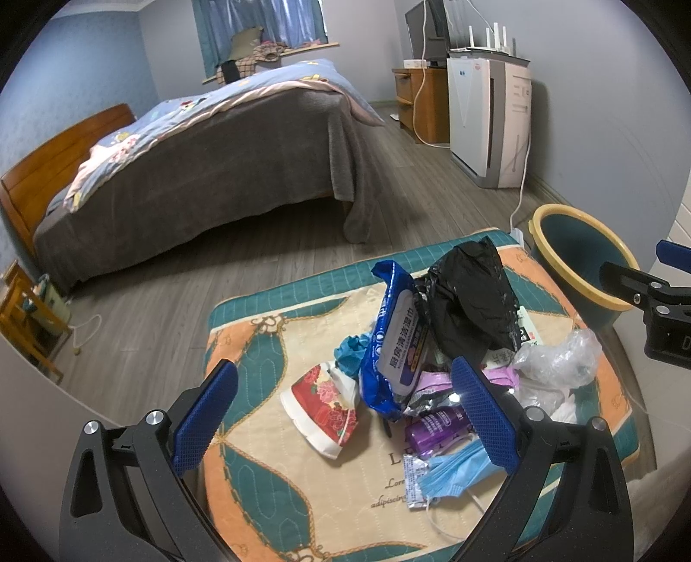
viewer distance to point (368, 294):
35.8 centimetres
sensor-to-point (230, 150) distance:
65.1 centimetres
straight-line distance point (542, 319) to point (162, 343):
90.4 centimetres
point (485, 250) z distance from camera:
27.0 centimetres
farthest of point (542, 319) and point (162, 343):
Point (162, 343)
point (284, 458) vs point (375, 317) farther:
Point (375, 317)
